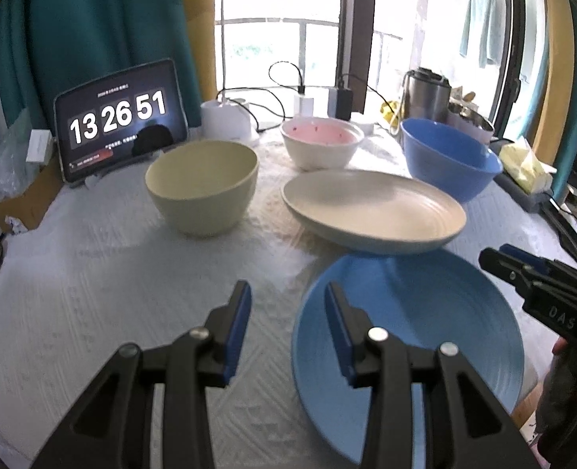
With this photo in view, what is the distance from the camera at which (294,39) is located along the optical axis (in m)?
1.499

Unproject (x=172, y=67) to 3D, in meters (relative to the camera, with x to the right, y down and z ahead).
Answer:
(-0.212, -0.303, 0.329)

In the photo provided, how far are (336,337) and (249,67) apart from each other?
6.834 feet

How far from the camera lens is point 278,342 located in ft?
0.557

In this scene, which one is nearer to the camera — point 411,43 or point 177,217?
point 177,217

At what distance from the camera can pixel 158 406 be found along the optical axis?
4.81 inches

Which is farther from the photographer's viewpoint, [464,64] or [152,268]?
[464,64]

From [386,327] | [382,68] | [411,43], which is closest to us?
[386,327]

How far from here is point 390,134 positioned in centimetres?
46.6

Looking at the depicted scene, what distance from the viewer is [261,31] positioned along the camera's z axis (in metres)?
1.399

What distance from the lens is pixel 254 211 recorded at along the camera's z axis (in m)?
0.274

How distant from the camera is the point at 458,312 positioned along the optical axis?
174 mm

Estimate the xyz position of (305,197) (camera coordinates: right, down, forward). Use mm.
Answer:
(19, -42, 272)

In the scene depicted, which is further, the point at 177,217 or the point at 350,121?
the point at 350,121

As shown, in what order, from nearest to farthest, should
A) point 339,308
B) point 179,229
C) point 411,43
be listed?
1. point 339,308
2. point 179,229
3. point 411,43

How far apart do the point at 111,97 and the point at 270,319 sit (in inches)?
17.11

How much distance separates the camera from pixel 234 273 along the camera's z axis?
212 mm

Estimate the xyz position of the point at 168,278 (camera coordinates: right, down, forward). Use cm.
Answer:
(-10.9, 4.1, 20.2)

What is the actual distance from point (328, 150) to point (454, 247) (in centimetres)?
19.5

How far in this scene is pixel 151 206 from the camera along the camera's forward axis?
271 millimetres

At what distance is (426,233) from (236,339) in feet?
0.684

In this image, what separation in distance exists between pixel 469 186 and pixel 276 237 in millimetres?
247

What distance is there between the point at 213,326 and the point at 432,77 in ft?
1.570
